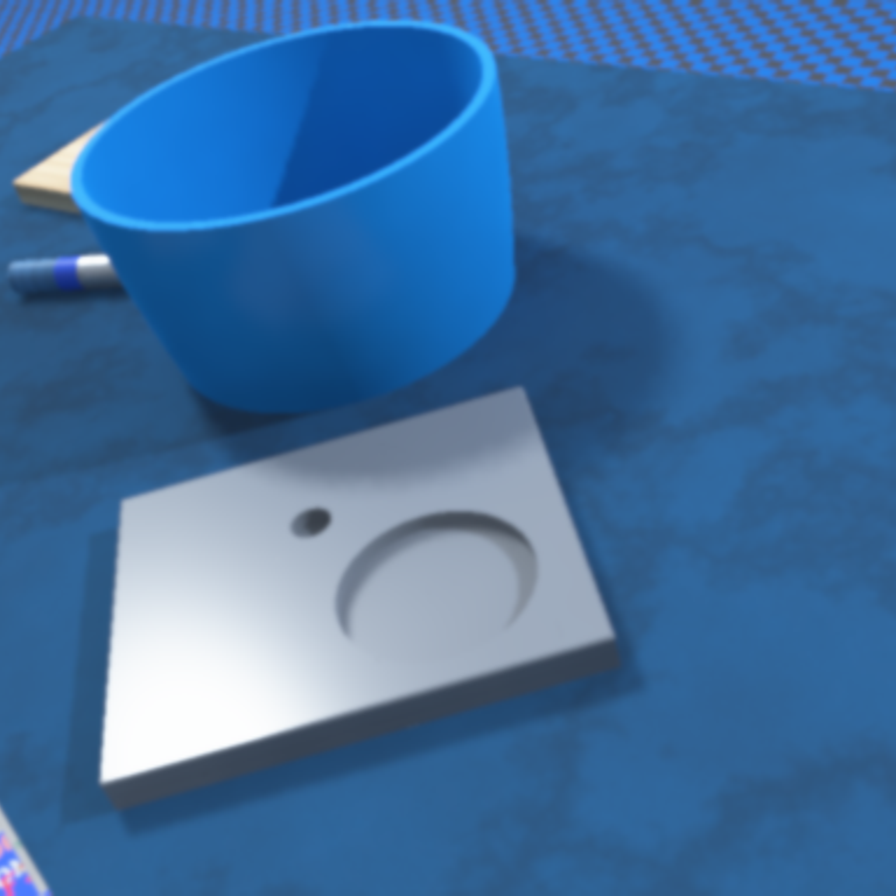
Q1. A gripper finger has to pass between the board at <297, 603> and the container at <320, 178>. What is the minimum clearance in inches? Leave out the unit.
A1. 0.9

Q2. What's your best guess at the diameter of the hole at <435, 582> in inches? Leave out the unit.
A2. 1.7

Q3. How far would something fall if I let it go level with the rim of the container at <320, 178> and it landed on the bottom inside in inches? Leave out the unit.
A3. 2.2

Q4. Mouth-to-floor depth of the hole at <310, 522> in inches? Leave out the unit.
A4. 0.2

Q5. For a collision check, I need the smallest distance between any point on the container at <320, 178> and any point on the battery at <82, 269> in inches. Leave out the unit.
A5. 1.1

